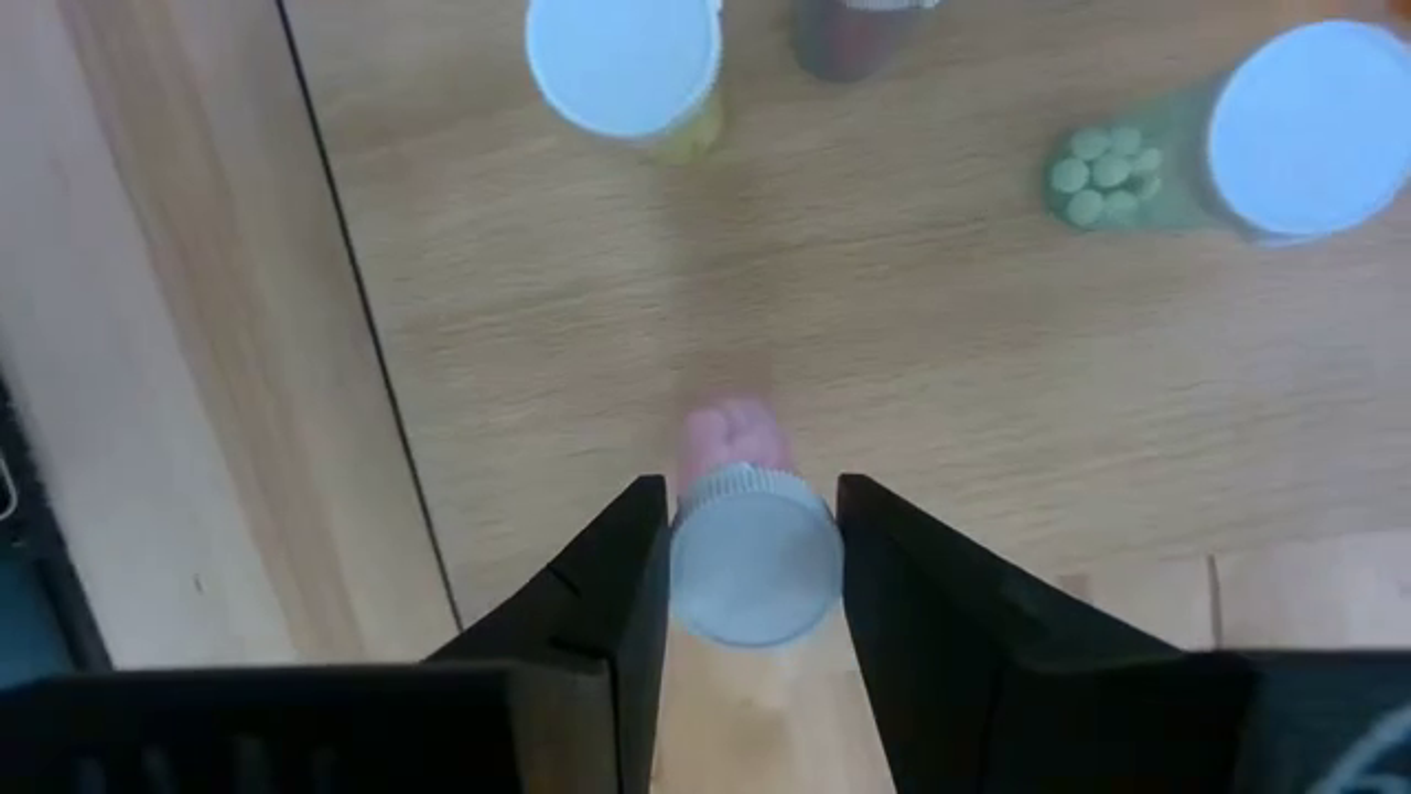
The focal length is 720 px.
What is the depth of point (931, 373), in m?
0.16
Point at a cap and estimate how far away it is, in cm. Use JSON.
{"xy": [757, 548], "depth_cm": 10.3}
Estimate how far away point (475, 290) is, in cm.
16.7
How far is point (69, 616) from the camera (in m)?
0.25
